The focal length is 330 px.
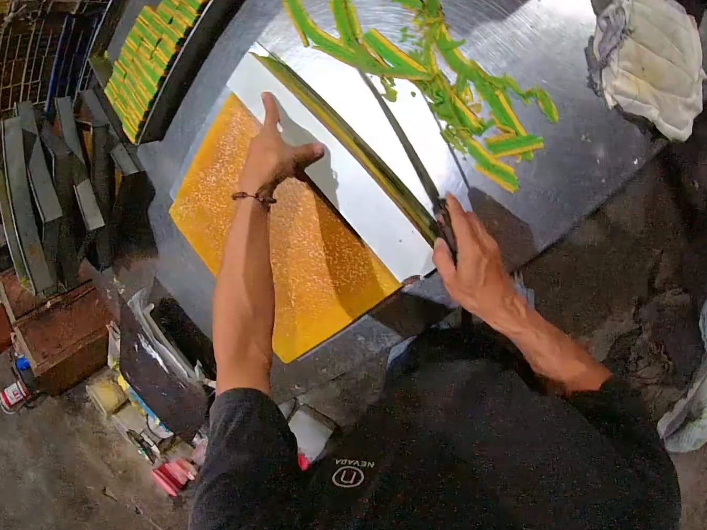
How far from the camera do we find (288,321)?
1.985ft

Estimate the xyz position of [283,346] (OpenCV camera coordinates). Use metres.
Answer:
(-0.142, 0.168, 0.639)

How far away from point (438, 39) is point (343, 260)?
36.0cm

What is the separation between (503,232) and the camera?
42.7cm

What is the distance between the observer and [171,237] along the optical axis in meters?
0.683

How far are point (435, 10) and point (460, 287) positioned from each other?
14.59 inches

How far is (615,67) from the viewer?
0.244m

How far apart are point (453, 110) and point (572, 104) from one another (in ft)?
0.559

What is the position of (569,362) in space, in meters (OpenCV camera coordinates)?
(0.249, 0.117, 0.301)

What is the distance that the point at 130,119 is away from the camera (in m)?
0.526

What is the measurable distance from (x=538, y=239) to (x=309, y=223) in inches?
13.85

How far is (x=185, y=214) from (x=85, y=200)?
30.0cm

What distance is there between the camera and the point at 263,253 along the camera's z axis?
376mm

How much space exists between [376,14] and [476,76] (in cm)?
17.2

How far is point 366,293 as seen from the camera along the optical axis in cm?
51.8

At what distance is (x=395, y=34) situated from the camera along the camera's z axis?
1.213 ft

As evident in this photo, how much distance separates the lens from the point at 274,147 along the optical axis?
37.5 cm

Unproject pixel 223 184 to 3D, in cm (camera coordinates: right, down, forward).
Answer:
(-24.1, -14.6, 55.2)
